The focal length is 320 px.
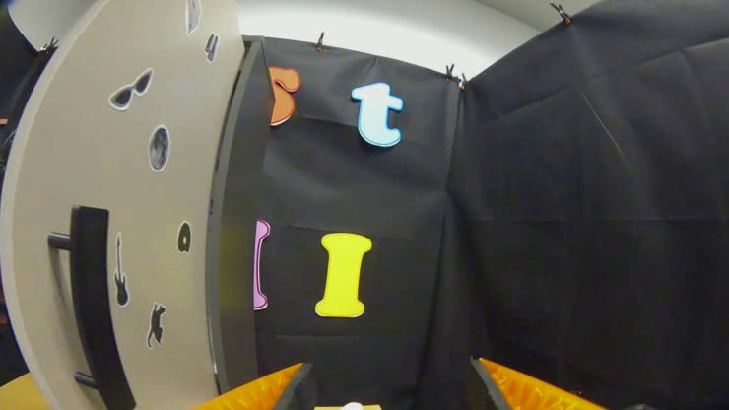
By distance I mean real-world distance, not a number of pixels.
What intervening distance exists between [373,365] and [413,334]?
0.19 m

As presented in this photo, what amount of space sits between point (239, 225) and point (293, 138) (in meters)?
0.47

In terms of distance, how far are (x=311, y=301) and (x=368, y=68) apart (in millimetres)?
888

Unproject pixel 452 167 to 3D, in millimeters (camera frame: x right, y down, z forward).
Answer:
(310, -155, 1083)

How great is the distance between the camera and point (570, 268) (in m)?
0.54

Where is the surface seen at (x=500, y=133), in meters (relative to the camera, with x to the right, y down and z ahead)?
(0.394, -0.243, 0.844)

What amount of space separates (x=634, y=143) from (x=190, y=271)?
74.5cm

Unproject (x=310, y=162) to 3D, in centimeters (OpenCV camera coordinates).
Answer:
(-16.0, -14.5, 92.5)

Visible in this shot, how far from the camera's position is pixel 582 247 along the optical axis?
52.3cm

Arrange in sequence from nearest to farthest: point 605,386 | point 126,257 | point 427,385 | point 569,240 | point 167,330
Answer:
point 126,257, point 167,330, point 605,386, point 569,240, point 427,385

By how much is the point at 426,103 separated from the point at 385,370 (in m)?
1.09

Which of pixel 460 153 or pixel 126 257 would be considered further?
pixel 460 153

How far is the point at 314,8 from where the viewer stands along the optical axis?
962 mm

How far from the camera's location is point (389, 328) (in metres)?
0.99

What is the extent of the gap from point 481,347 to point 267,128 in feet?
2.81

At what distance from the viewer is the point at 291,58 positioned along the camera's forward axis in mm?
913

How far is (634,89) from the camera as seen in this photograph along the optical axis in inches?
16.08

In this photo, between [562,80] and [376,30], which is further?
[376,30]

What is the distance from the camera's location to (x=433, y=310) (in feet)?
3.38

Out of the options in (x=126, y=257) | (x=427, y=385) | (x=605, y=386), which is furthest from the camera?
(x=427, y=385)

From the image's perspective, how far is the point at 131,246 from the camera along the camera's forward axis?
0.629ft

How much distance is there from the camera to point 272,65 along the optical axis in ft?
2.92
